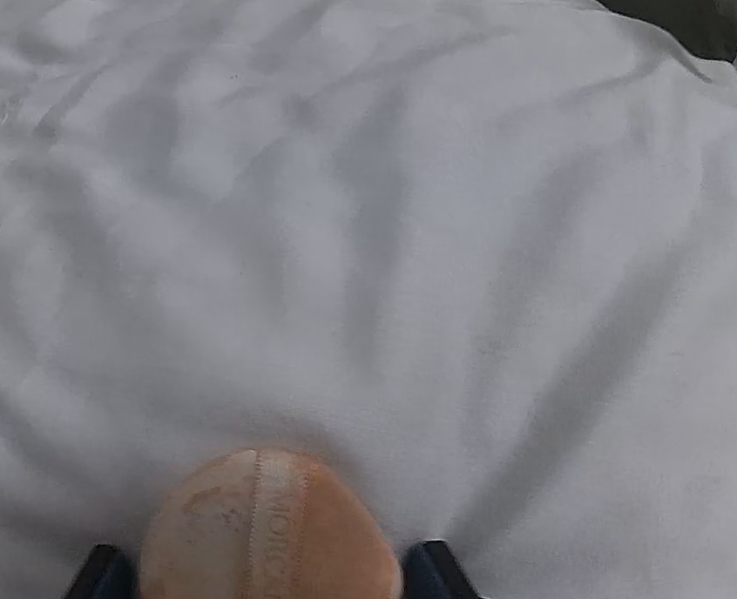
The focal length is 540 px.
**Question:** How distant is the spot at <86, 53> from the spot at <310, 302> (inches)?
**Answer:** Estimated: 5.4 inches.

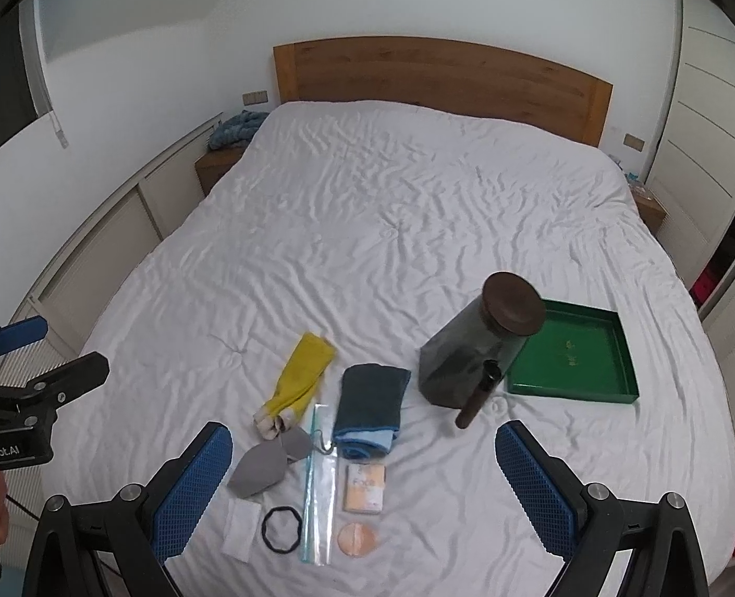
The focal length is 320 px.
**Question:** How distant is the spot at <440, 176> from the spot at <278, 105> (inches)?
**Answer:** Estimated: 54.1 inches.

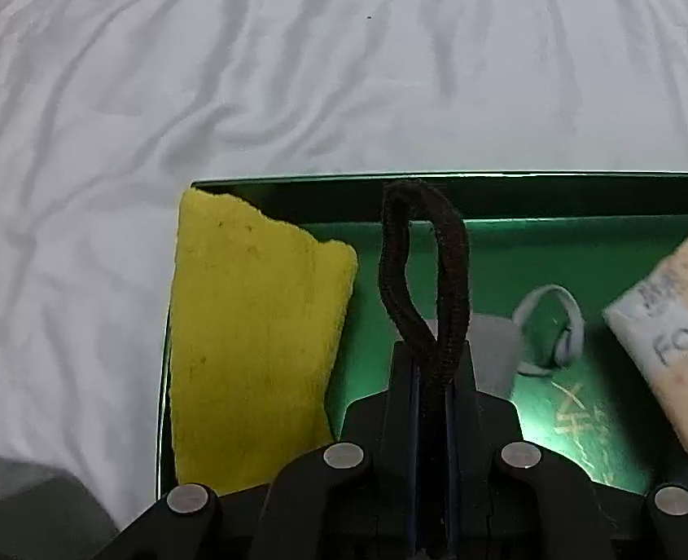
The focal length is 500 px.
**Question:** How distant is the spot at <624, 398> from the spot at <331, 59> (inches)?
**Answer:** Estimated: 8.3 inches.

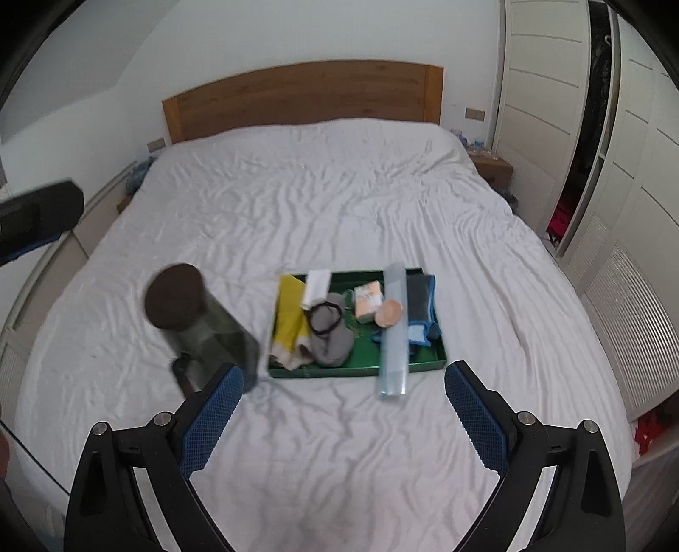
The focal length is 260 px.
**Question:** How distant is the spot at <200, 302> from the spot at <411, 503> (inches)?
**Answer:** Estimated: 16.3 inches.

